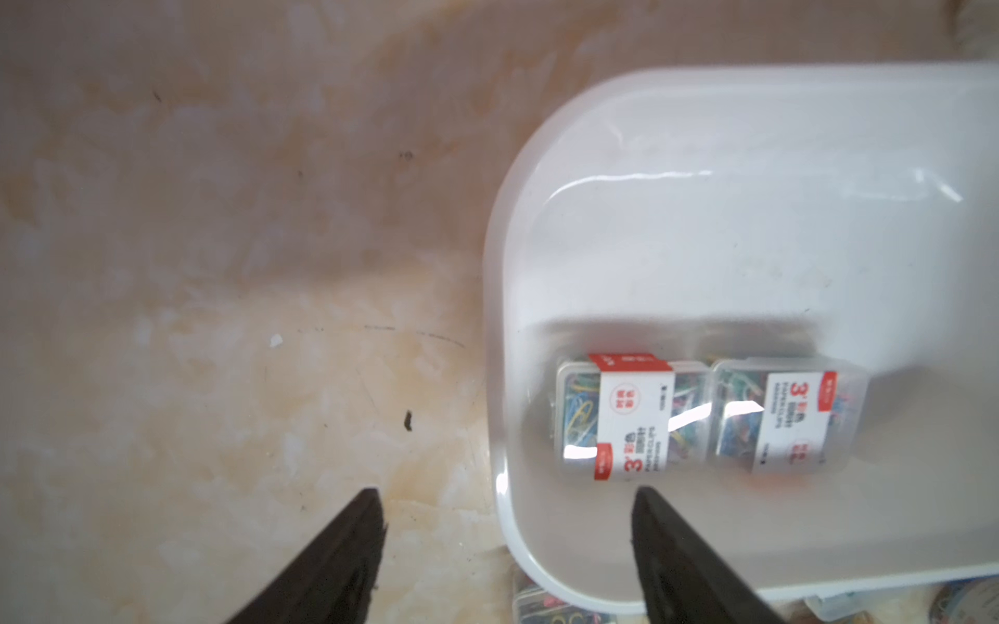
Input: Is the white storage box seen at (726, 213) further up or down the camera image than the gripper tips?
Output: up
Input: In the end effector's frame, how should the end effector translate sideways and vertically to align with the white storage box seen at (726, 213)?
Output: right: 10.1 cm and up: 5.2 cm
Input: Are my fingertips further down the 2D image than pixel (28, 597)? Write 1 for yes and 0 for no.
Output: 0
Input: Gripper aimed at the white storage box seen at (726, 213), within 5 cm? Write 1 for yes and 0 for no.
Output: 0
